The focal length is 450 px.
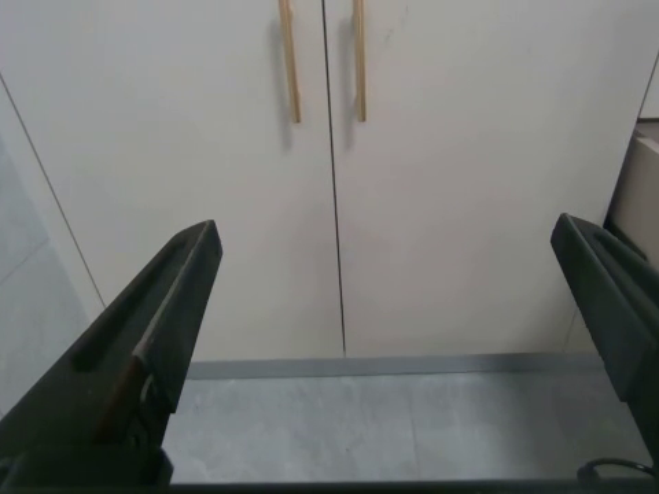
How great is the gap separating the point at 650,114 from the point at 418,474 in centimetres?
66.3

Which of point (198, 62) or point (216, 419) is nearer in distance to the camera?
point (198, 62)

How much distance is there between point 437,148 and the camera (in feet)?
1.922

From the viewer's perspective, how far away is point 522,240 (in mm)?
666

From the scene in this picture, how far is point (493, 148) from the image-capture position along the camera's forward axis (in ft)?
1.912

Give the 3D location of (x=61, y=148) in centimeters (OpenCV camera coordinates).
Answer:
(-35.4, -13.0, 60.3)

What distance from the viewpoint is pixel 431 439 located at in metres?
0.813

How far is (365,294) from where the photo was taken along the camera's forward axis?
29.06 inches

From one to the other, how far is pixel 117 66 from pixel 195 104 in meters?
0.096

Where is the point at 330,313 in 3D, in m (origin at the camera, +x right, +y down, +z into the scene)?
(0.002, 0.114, 0.765)

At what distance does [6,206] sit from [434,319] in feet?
2.154

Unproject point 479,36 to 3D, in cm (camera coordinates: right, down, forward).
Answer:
(17.5, -24.5, 50.5)

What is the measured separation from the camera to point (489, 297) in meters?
0.733

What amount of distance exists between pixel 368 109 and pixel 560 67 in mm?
238

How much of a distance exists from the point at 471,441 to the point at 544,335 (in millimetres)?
239

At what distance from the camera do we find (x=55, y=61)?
54.0cm

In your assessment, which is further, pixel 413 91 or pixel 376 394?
pixel 376 394

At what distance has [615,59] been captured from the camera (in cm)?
51.3

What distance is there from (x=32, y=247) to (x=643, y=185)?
0.854 m

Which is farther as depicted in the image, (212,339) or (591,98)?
(212,339)

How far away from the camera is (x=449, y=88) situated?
54.1 centimetres
